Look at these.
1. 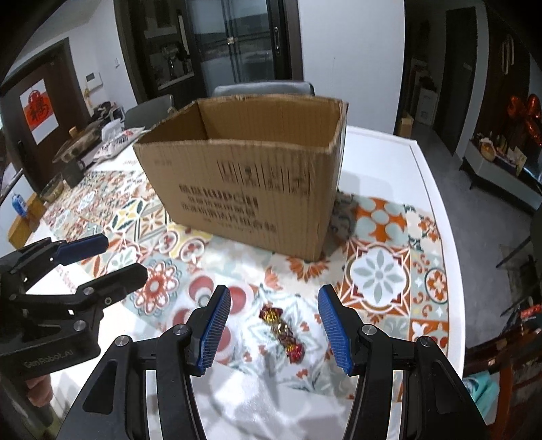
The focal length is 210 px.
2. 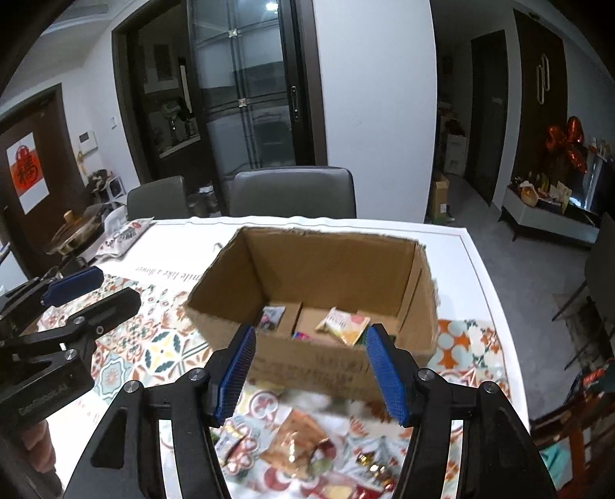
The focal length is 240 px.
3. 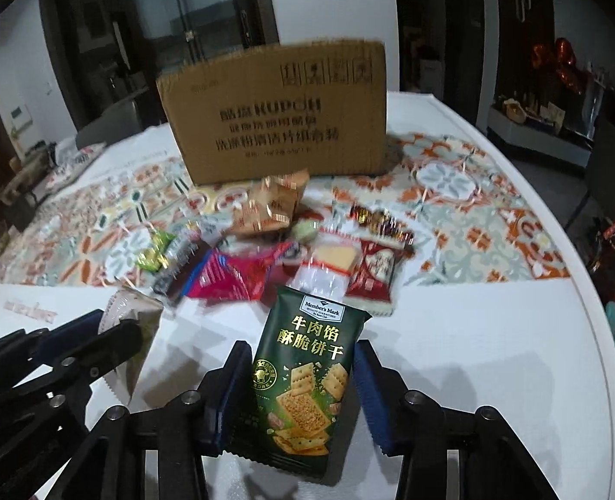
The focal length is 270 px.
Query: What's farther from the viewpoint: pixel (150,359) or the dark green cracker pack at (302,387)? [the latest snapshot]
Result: The more distant is pixel (150,359).
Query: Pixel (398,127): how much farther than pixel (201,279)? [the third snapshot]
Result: That's about 206 mm.
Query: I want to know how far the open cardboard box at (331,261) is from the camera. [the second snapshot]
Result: 302 mm, roughly.
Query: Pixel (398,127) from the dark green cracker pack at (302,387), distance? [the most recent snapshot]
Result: About 416 mm, straight-line.
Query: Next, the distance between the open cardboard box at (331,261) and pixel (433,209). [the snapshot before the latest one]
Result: They're about 1263 mm apart.
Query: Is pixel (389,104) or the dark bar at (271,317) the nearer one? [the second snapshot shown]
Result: The dark bar at (271,317), I think.
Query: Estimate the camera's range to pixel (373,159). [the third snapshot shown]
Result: It's 264 mm away.
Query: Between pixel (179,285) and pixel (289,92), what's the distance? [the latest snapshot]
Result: Roughly 196 mm.
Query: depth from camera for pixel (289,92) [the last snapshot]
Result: I'd say 217 mm.
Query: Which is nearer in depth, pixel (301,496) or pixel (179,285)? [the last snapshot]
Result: Pixel (301,496) is nearer the lens.
